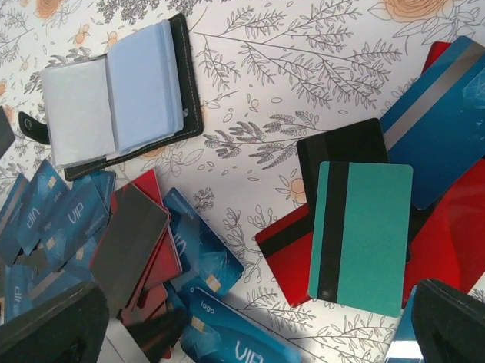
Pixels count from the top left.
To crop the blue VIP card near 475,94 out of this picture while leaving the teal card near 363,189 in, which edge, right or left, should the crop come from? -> right
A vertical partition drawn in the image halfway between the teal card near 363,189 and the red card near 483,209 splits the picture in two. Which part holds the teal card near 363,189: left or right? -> left
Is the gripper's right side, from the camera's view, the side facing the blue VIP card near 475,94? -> yes
